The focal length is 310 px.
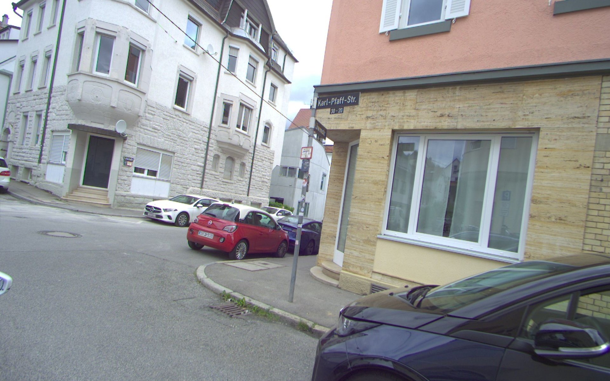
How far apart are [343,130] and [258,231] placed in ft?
12.9

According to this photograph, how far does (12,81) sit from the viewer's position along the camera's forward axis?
20.0 metres

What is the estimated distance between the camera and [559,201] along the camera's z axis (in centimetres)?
452

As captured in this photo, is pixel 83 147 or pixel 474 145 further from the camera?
pixel 83 147

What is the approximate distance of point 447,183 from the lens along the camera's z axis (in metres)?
5.69

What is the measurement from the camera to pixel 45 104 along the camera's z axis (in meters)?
16.6

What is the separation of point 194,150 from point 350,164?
13.4m

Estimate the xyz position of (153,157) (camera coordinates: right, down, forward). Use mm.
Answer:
(-7939, -2080, 16311)

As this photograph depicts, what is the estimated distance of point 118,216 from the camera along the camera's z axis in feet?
42.2

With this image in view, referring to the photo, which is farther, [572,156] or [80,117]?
[80,117]

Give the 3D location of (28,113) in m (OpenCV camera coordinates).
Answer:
(-16.01, -4.72, 18.03)

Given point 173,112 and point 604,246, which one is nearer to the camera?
point 604,246

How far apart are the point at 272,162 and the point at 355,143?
1866 centimetres

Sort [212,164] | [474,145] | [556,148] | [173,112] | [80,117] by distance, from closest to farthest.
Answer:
[556,148] < [474,145] < [80,117] < [173,112] < [212,164]

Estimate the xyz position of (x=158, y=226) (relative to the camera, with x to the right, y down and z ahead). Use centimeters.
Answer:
(-579, 104, 1224)

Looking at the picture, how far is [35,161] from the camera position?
1671 centimetres

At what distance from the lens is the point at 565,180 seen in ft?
14.8

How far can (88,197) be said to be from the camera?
14.1 m

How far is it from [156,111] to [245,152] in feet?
22.4

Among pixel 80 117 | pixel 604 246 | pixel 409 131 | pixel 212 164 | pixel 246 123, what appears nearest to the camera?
pixel 604 246

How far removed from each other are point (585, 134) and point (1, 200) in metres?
16.9

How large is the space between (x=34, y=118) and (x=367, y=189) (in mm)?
19903

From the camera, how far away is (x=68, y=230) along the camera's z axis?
8101 millimetres
